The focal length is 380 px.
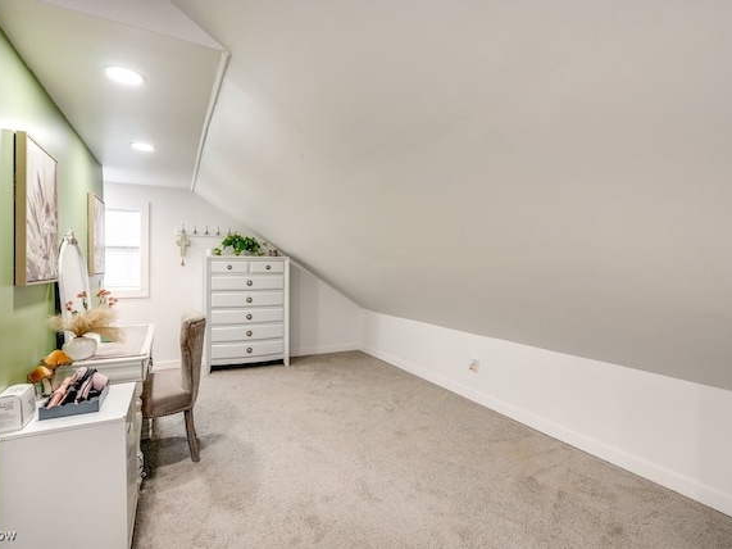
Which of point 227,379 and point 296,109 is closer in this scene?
point 296,109

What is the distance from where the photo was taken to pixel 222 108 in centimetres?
212

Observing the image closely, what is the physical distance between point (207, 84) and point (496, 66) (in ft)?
4.80

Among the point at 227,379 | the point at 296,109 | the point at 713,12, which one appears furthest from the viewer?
the point at 227,379

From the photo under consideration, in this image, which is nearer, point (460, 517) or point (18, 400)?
point (18, 400)

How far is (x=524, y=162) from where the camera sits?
4.32ft

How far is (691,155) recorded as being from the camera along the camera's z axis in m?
1.01

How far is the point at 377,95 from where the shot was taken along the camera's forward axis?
1.35 metres

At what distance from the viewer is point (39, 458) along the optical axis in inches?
54.3

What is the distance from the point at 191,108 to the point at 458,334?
2.91 meters

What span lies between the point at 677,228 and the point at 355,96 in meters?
1.19

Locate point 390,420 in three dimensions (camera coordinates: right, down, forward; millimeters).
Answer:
(193, 1177, 3048)

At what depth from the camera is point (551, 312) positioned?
2296mm

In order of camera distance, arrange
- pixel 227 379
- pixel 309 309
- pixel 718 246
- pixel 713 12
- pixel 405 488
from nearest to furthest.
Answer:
pixel 713 12
pixel 718 246
pixel 405 488
pixel 227 379
pixel 309 309

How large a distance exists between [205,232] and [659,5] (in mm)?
4674

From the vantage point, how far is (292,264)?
517 cm

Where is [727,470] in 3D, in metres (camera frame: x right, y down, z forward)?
(1.84, 0.99, 1.97)

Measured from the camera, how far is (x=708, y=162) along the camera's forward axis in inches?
39.5

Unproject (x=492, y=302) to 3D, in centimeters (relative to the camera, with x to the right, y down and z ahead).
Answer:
(88, 19, 263)

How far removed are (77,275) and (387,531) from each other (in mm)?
2379

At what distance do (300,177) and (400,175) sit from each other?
0.87 m

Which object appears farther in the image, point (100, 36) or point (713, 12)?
point (100, 36)

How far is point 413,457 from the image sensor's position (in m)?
2.46
